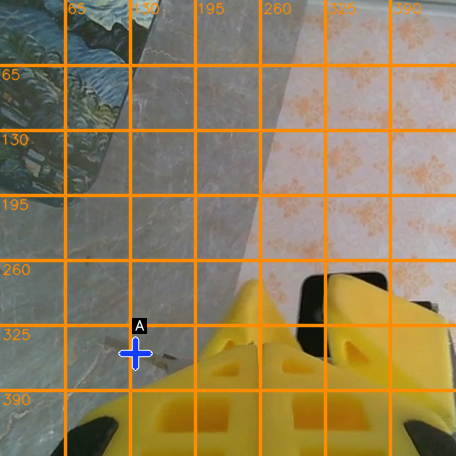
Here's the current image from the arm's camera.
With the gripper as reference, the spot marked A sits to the left.
